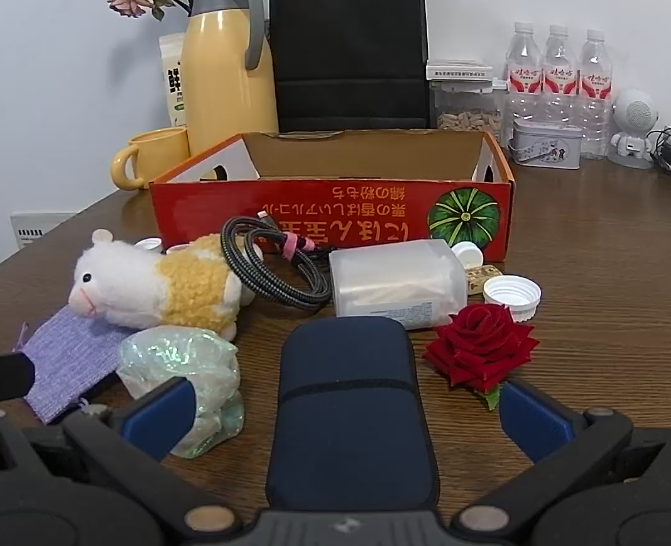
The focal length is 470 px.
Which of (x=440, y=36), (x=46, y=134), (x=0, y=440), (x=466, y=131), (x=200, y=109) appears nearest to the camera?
(x=0, y=440)

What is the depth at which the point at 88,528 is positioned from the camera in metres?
0.049

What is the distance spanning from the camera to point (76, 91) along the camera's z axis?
3.131 ft

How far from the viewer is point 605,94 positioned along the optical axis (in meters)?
0.631

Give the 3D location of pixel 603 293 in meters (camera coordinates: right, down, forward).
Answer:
(0.207, 0.016, 0.320)

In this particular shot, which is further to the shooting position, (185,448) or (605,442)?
(185,448)

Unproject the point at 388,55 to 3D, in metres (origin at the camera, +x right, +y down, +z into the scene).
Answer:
(0.079, -0.332, 0.656)

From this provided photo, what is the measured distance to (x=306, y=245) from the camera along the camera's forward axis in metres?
0.366

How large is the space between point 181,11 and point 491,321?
2.920 ft

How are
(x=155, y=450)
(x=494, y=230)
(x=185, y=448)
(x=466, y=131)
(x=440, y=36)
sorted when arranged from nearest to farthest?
1. (x=155, y=450)
2. (x=185, y=448)
3. (x=494, y=230)
4. (x=466, y=131)
5. (x=440, y=36)

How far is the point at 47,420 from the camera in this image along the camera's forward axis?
8.87 inches

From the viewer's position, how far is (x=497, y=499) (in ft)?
0.198

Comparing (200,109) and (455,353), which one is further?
(200,109)

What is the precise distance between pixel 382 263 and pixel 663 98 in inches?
28.46

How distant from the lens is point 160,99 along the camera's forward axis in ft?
2.989

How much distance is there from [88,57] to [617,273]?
1.116 meters

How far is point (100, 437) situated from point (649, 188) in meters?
0.703

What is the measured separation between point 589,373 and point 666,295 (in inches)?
5.45

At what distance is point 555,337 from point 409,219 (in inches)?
5.93

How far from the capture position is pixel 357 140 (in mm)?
574

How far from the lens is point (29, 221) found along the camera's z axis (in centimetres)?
118.5

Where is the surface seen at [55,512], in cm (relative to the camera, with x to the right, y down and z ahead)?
(-3.9, 3.3, 5.1)

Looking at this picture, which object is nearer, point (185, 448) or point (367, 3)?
point (185, 448)
